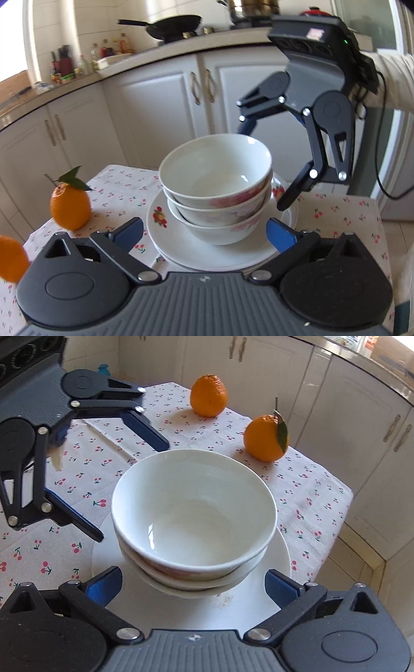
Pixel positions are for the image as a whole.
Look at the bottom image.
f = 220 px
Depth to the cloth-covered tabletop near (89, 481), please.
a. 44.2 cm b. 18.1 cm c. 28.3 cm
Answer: c.
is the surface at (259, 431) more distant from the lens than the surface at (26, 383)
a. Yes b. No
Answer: a.
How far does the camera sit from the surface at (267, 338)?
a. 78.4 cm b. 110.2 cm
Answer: a.
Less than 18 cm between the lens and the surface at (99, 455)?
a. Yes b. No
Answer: b.
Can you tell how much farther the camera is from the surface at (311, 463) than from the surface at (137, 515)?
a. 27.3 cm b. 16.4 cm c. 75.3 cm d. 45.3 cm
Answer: a.
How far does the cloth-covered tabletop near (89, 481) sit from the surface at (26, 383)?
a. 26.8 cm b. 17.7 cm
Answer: b.
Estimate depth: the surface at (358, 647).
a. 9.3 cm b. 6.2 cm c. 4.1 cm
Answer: c.
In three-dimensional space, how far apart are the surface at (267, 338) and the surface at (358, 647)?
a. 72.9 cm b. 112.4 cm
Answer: b.
